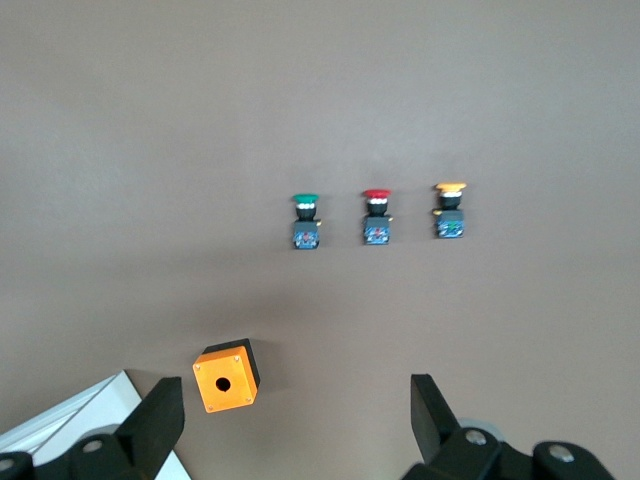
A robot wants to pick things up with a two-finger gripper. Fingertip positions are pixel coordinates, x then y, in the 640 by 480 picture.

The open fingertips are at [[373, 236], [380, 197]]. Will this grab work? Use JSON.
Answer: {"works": false, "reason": "too_narrow"}

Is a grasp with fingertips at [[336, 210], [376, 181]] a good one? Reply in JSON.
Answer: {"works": false, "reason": "slips"}

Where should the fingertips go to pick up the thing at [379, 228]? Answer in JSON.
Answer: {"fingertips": [[357, 216], [396, 217]]}

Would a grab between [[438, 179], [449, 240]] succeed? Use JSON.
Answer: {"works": true}

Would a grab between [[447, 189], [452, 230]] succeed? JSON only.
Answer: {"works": false, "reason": "too_narrow"}

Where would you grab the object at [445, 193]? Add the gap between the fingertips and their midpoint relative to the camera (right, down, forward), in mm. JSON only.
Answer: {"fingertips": [[426, 211], [465, 209]], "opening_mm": 57, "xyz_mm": [179, -46, 563]}

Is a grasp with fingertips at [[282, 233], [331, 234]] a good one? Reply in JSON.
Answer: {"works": true}

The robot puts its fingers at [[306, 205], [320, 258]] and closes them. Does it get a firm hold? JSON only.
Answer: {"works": true}

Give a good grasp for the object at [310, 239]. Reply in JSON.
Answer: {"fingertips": [[288, 232], [325, 235]]}

